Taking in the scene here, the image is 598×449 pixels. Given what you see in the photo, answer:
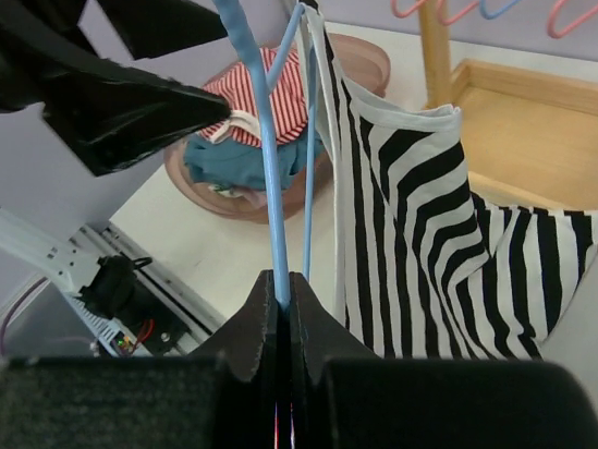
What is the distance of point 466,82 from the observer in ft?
2.482

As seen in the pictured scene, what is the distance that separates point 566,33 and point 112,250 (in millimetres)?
915

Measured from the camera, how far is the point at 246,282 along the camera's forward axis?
2.295 ft

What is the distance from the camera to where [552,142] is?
2.146 feet

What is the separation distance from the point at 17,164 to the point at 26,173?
0.025 meters

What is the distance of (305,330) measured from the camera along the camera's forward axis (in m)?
0.089

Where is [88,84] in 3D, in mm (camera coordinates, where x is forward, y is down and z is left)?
(210, -70, 106)

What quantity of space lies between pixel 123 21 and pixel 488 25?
28.77 inches

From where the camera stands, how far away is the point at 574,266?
529 millimetres

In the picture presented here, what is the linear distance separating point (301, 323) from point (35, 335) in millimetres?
872

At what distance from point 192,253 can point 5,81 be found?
0.586m

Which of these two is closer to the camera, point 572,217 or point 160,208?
point 572,217

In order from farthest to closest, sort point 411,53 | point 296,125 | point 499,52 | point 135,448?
point 411,53 > point 499,52 > point 296,125 > point 135,448

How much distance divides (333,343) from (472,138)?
0.704 m

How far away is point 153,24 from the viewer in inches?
11.50

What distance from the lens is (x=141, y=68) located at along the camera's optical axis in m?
0.866

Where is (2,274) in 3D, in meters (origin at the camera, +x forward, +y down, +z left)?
(0.823, 0.098, 0.586)

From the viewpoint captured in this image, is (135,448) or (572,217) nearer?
(135,448)

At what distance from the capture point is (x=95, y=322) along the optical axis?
2.460 ft

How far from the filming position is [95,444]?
0.029 metres

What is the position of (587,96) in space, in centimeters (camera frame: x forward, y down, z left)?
(64.4, -19.3, -43.6)

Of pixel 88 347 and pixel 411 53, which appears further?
pixel 411 53

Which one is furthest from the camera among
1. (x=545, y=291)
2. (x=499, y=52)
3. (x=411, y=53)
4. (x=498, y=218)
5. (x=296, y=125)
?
(x=411, y=53)
